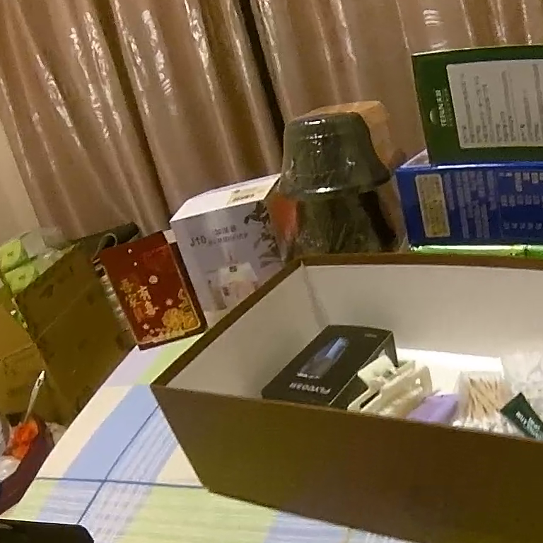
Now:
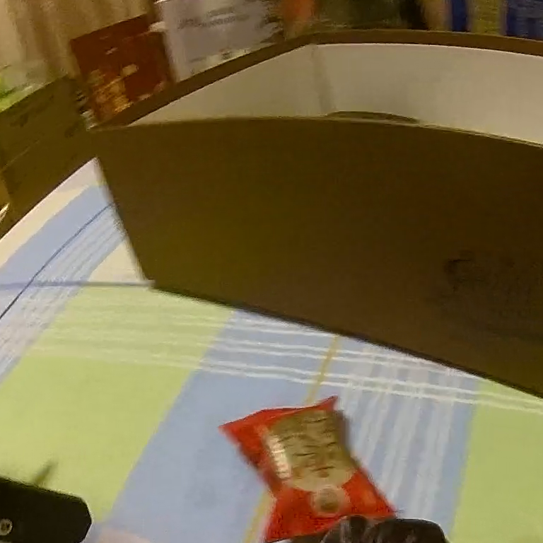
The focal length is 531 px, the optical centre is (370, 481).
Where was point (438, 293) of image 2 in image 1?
[407, 505]
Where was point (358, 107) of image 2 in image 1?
[344, 317]
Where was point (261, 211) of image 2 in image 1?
[287, 455]
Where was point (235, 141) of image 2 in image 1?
[264, 413]
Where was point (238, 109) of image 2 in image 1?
[253, 339]
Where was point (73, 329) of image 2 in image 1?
[154, 525]
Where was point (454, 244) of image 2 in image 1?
[411, 478]
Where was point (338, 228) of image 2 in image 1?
[338, 468]
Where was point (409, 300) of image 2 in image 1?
[390, 509]
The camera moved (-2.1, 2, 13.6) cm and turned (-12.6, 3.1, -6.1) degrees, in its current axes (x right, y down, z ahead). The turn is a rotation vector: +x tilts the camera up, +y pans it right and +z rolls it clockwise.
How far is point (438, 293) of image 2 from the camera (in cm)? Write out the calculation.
In image 1: (407, 505)
Lens distortion: too large to triangulate
Depth by eye ≈ 21.8 cm
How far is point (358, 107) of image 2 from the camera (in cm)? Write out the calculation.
In image 1: (344, 317)
Lens distortion: too large to triangulate
Depth by eye ≈ 38.0 cm
